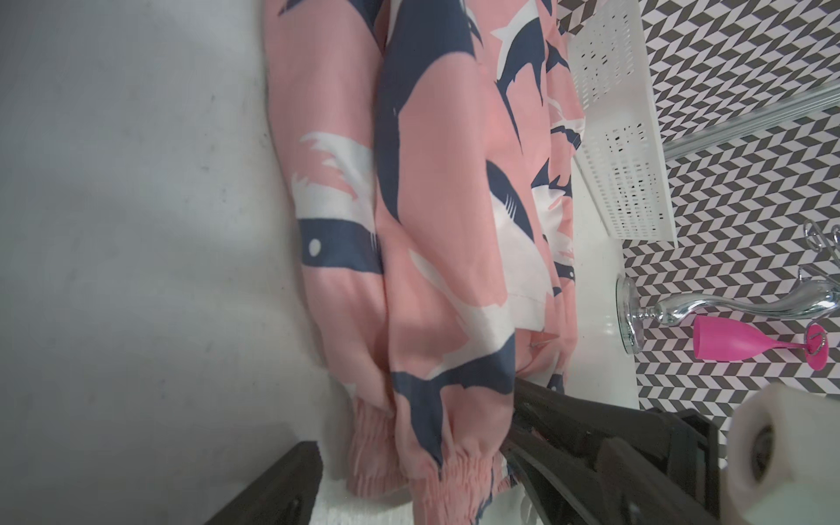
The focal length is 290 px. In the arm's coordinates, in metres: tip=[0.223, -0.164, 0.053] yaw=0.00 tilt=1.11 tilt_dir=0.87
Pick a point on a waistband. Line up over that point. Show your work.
Waistband: at (378, 460)
Where the gripper would land: (421, 437)
Error right in the picture ≈ -0.002 m
Error up in the picture ≈ -0.009 m
Picture right, in the arm's axes = (cos(yaw), sin(yaw)) = (cos(0.00), sin(0.00)) = (1.000, 0.000)
Picture up, in the arm's axes = (-sin(yaw), cos(yaw)) = (0.000, 1.000)
Move = error right × picture right + error up × picture up = -0.002 × (1.000, 0.000) + (-0.009) × (0.000, 1.000) = (-0.002, -0.009) m
Target = tip + move = (0.223, -0.164) + (-0.002, -0.009) = (0.221, -0.173) m
Length of the move = √((-0.002)² + (-0.009)²) = 0.009 m
Lined up before the move (within 0.02 m)? 0.009 < 0.02, so yes
